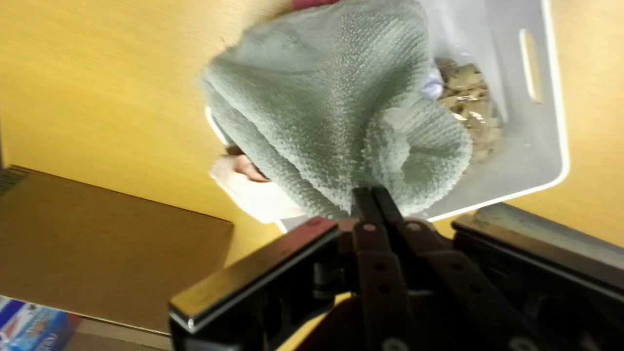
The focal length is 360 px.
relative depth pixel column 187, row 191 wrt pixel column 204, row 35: 166 mm.
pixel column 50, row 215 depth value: 651 mm.
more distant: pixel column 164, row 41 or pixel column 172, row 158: Pixel column 172, row 158.
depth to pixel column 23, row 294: 541 mm.
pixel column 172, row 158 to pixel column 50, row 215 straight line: 237 mm.
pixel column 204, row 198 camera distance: 719 mm.
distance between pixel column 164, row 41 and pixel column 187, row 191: 287 mm.
